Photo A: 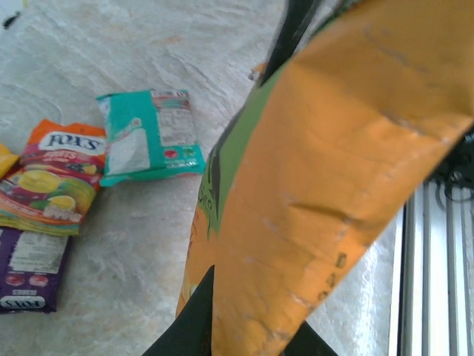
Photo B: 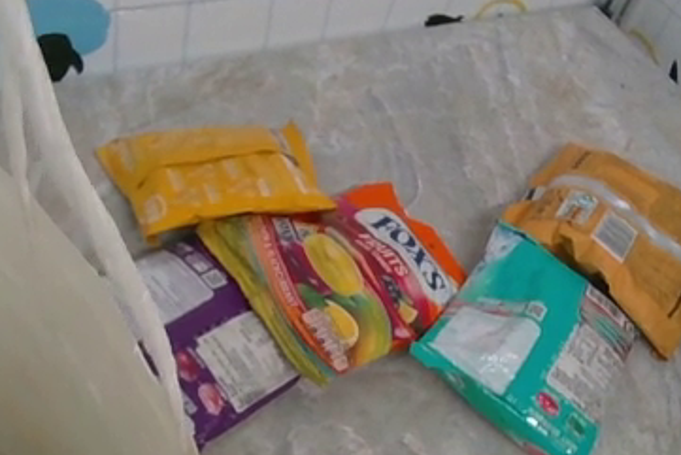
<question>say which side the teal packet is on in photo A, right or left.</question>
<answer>Left</answer>
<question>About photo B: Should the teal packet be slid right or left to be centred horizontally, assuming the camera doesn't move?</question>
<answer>Left</answer>
